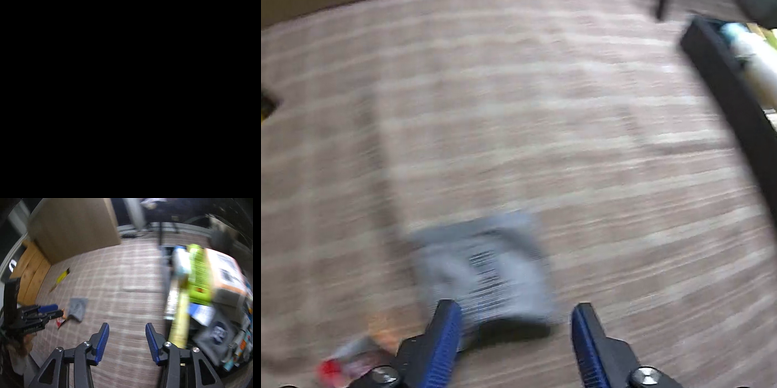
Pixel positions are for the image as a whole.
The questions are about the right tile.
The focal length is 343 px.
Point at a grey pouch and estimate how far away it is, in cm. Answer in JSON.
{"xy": [485, 268], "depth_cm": 20.8}
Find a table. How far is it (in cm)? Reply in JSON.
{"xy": [569, 90], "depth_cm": 26.9}
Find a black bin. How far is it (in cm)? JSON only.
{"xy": [762, 151], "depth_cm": 26.3}
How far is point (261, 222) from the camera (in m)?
0.192
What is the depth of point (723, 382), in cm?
20.2
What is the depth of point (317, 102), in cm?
22.9
